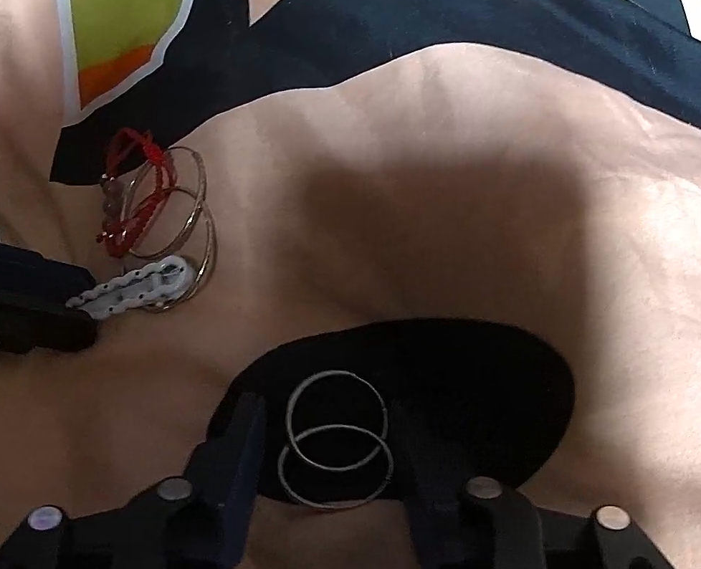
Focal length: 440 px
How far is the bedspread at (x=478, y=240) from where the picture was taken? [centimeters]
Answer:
11.3 cm
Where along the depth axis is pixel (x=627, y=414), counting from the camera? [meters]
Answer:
0.091 m
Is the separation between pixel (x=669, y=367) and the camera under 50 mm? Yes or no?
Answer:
no
